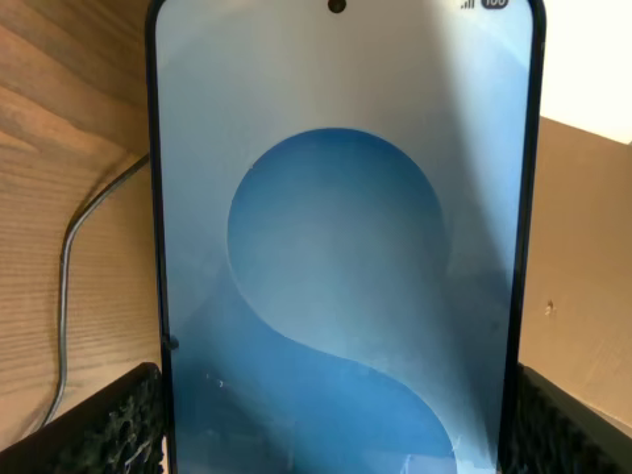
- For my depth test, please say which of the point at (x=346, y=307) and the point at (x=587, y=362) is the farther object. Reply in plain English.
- It's the point at (x=587, y=362).
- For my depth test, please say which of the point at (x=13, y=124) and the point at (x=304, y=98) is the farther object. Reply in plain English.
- It's the point at (x=13, y=124).
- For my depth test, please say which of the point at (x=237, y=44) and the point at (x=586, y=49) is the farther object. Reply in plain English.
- It's the point at (x=586, y=49).
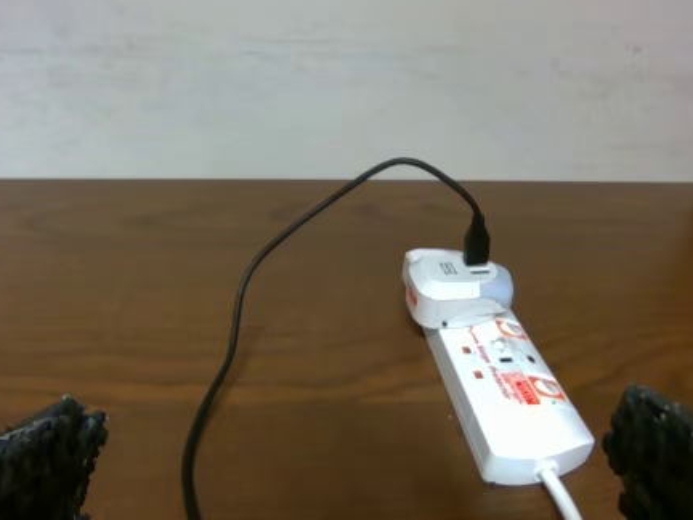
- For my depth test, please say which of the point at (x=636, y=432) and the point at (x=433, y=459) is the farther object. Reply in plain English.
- It's the point at (x=433, y=459).
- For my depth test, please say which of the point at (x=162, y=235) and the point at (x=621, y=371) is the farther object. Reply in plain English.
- It's the point at (x=162, y=235).
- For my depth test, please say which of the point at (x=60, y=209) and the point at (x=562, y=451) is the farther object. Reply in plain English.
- It's the point at (x=60, y=209).
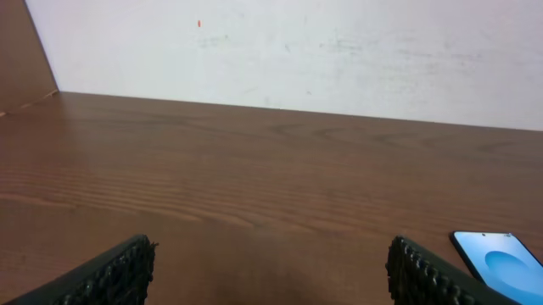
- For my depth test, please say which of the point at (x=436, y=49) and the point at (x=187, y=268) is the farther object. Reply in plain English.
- It's the point at (x=436, y=49).
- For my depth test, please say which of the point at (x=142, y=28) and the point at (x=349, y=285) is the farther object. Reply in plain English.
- It's the point at (x=142, y=28).
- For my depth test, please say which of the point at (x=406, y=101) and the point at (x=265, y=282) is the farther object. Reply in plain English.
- It's the point at (x=406, y=101).
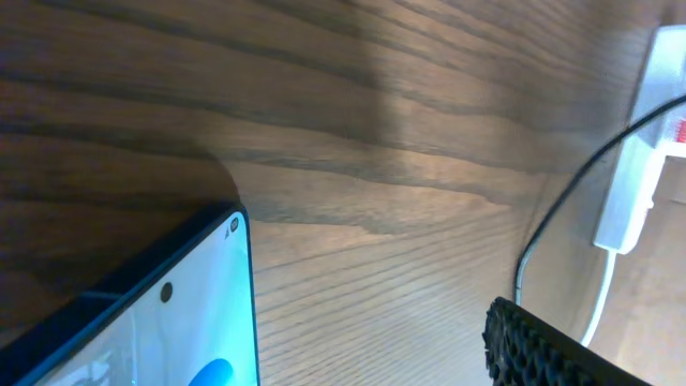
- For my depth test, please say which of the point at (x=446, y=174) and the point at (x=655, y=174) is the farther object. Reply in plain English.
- It's the point at (x=655, y=174).
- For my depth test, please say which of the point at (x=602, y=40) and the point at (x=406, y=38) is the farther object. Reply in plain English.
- It's the point at (x=602, y=40).
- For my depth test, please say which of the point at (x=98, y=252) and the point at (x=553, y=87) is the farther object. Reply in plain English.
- It's the point at (x=553, y=87).
